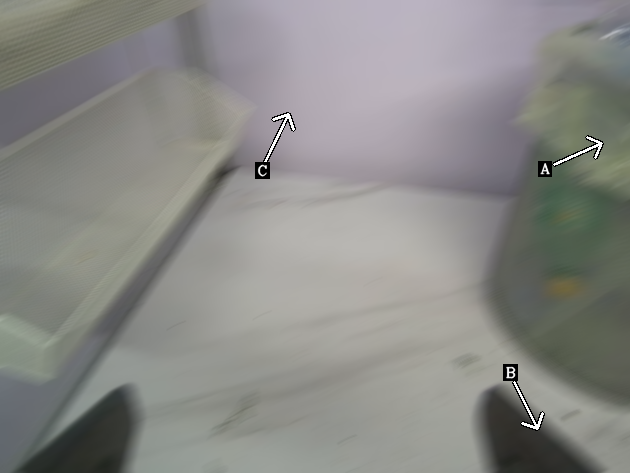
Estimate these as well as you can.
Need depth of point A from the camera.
9.3 in

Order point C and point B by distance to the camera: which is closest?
Point B

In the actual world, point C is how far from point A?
18.7 in

